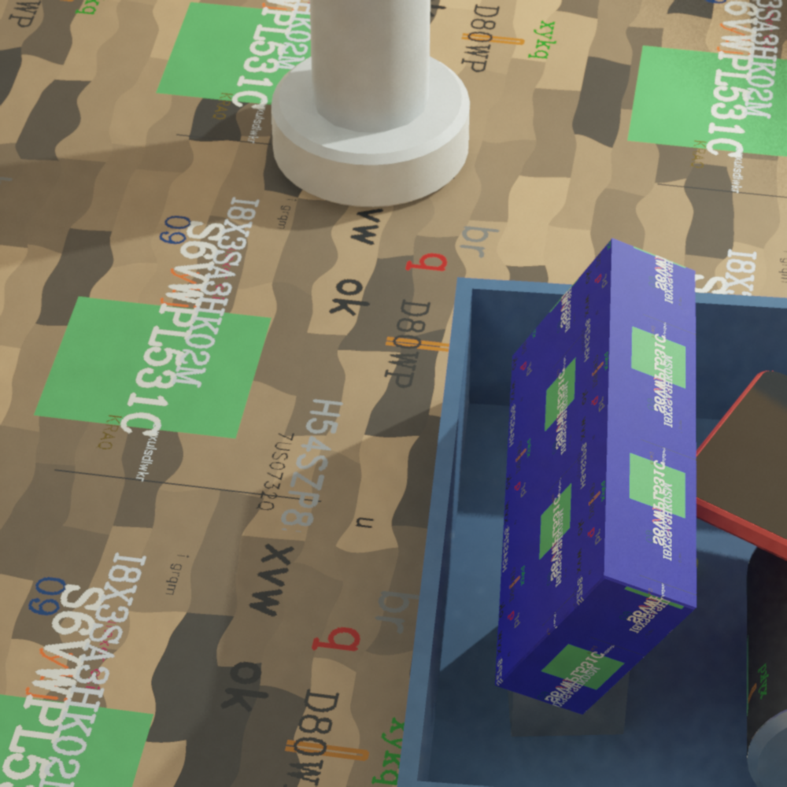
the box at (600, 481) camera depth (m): 1.038
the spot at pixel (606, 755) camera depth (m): 1.119
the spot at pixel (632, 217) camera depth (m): 1.381
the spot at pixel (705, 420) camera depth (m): 1.267
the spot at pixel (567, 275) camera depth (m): 1.348
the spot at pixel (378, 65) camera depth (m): 1.347
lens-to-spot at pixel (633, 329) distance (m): 1.087
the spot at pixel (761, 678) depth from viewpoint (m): 1.080
